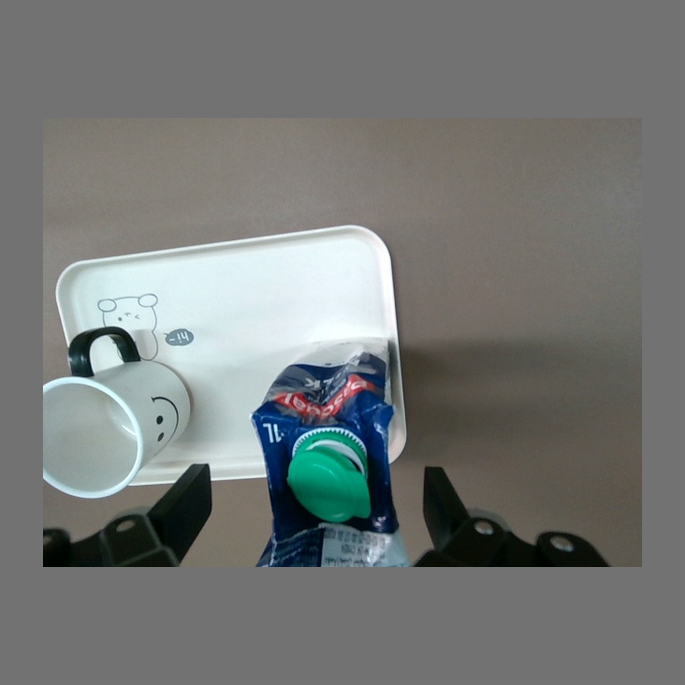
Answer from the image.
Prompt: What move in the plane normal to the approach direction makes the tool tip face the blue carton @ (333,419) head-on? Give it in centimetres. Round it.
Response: right: 1; up: 3

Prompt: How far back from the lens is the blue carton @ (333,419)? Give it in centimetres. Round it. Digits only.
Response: 15

